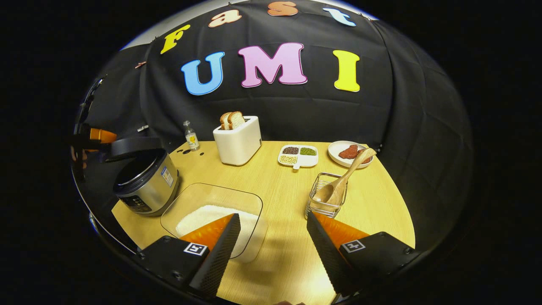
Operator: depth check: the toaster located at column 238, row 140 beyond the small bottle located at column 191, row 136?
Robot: Nope.
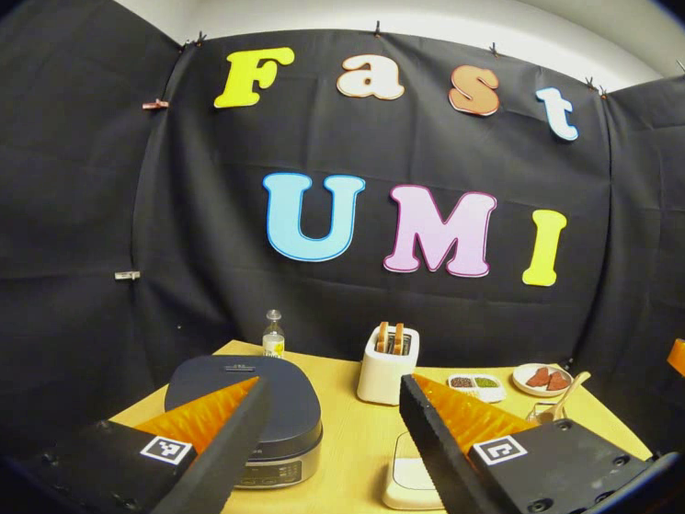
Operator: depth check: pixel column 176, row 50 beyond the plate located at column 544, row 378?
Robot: Yep.
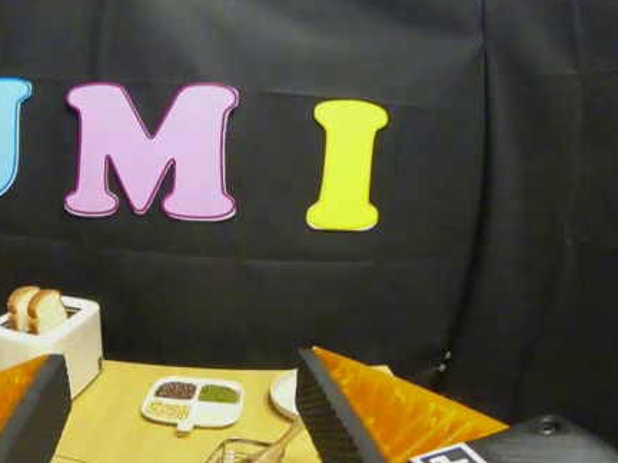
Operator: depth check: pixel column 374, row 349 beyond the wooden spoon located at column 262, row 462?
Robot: Yep.
